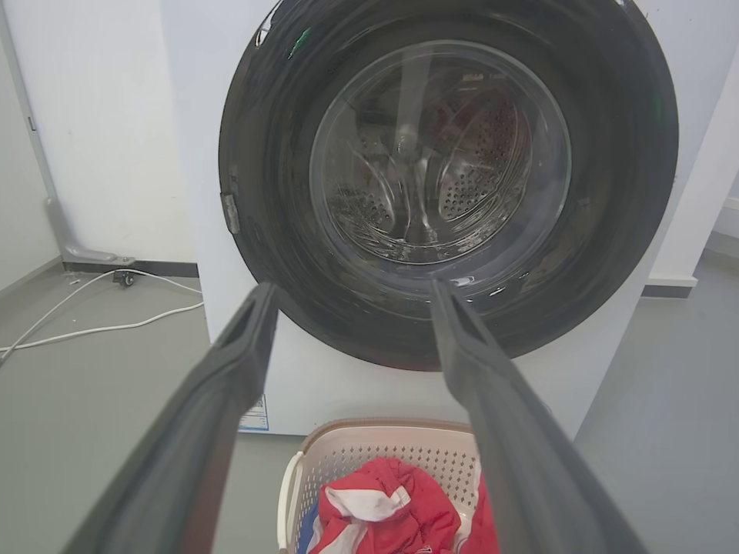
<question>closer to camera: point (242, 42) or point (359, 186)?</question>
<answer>Point (242, 42).</answer>
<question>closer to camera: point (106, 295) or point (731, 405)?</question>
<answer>Point (731, 405).</answer>
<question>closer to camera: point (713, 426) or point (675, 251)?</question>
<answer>Point (713, 426).</answer>
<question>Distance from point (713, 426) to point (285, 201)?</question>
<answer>955mm.</answer>
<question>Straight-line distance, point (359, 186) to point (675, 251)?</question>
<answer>1159mm.</answer>
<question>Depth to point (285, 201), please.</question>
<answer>443mm.</answer>
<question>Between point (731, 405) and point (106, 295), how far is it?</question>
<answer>1621mm.</answer>
